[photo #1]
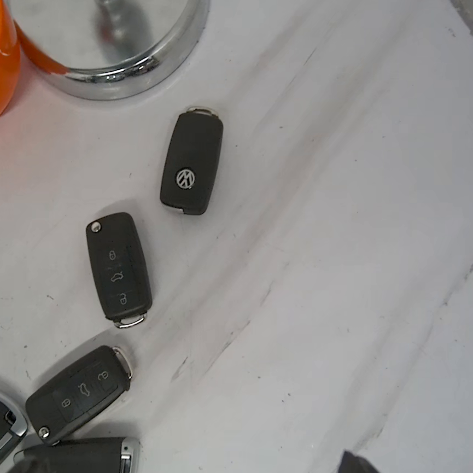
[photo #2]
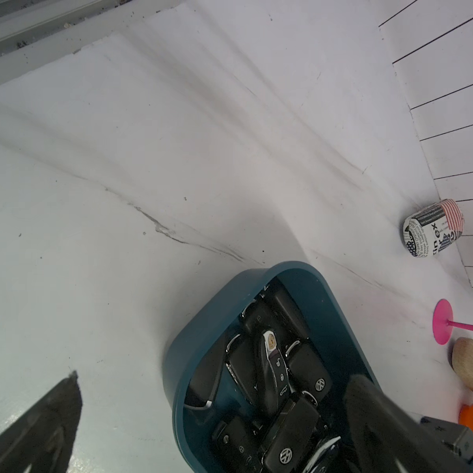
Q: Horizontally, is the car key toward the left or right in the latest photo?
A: right
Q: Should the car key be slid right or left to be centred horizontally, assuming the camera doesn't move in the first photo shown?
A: right
